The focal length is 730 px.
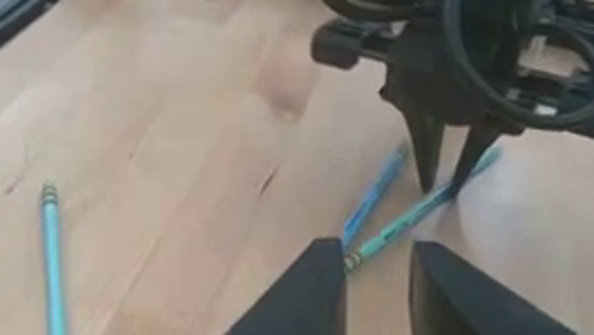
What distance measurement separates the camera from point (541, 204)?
18.57 inches

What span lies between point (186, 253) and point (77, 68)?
209 millimetres

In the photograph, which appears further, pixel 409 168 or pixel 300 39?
pixel 300 39

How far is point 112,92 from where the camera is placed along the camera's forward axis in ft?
1.694

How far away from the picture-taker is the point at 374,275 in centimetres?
40.5

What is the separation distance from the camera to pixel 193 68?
55.6 centimetres

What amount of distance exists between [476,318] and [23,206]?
0.382 meters

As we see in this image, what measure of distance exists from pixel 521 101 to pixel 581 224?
0.390 feet

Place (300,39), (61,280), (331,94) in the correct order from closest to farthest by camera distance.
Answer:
(61,280) < (331,94) < (300,39)

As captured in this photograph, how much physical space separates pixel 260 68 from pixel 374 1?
6.63 inches

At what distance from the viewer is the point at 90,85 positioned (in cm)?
52.1

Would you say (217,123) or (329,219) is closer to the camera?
(329,219)

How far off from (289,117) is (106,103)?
0.129 meters

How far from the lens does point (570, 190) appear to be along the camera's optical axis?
488 millimetres

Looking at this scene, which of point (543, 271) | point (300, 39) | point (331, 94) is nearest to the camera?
point (543, 271)

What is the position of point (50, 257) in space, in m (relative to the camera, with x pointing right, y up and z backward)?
(-0.130, -0.048, -0.381)

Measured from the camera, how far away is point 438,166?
46.5 cm

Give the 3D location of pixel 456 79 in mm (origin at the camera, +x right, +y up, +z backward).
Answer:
(76, 42, -343)

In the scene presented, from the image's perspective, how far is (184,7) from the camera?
629 mm

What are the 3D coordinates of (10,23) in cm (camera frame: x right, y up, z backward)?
(-22.4, 11.3, -56.6)

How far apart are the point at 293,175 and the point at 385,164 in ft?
0.214

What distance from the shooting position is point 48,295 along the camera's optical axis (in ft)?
1.194

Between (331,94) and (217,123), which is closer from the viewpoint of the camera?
(217,123)
